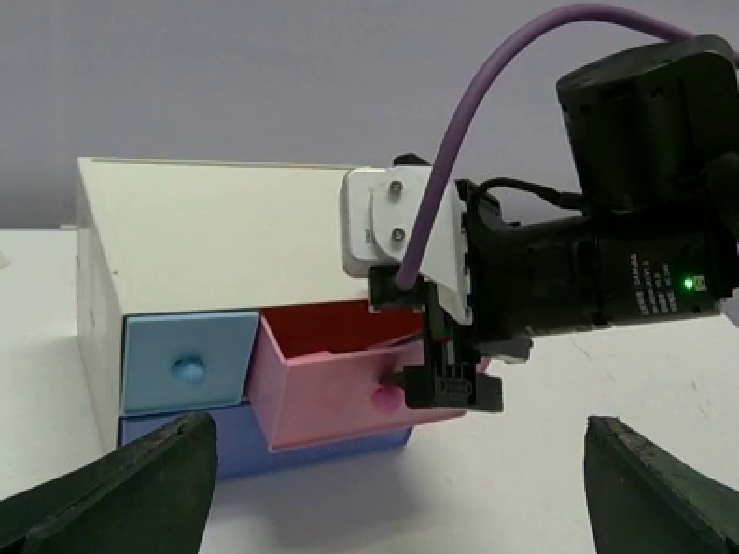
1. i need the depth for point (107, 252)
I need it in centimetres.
45.3 centimetres.
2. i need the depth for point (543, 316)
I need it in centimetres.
33.9 centimetres.
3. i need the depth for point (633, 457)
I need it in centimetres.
11.0 centimetres.
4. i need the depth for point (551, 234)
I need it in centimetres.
33.4 centimetres.
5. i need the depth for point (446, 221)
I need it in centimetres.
31.6 centimetres.
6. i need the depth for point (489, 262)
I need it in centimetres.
34.2 centimetres.
